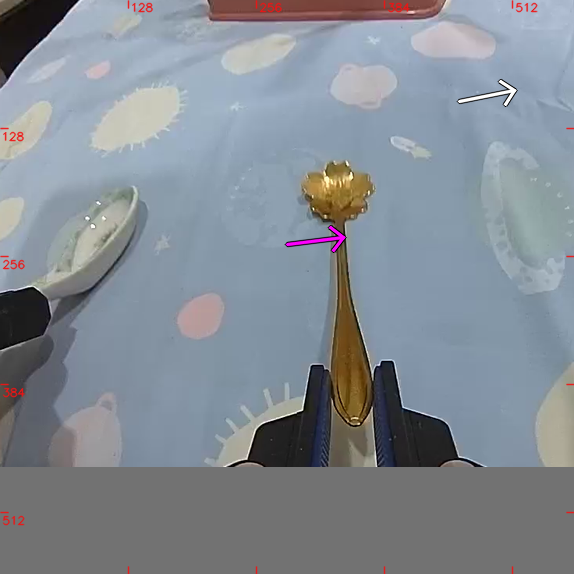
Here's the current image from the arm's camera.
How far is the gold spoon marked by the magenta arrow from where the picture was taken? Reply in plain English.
That's 0.186 m.
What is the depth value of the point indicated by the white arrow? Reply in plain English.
0.217 m or so.
